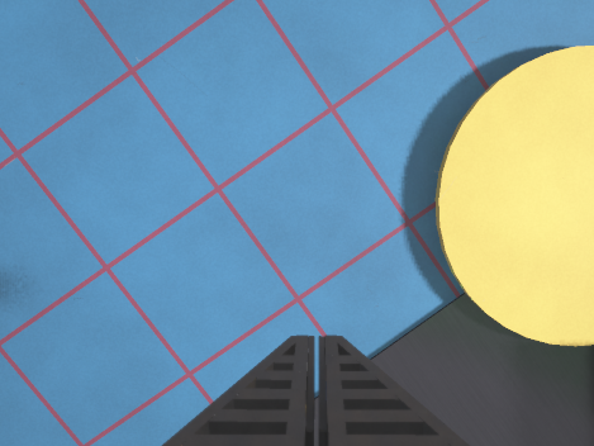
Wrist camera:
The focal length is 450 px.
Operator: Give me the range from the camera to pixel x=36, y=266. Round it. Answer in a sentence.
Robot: The depth of pixel x=36, y=266 is 0.15m.
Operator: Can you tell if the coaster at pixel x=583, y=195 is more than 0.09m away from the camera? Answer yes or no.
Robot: Yes
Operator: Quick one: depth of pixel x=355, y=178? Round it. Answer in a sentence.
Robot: Along the camera's viewing axis, pixel x=355, y=178 is 0.15m out.
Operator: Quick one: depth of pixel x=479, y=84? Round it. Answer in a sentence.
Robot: From the viewpoint of this photo, pixel x=479, y=84 is 0.15m away.
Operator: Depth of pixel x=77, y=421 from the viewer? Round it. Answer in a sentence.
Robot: The range from the camera to pixel x=77, y=421 is 0.16m.
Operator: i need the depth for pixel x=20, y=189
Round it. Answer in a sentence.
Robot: Pixel x=20, y=189 appears at a camera distance of 0.15m.
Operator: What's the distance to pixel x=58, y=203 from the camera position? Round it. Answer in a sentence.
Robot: The z-distance from the camera to pixel x=58, y=203 is 0.15m.
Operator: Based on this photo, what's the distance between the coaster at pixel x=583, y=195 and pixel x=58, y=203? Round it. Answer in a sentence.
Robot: Pixel x=58, y=203 lies at a distance from the coaster at pixel x=583, y=195 of about 0.17m.
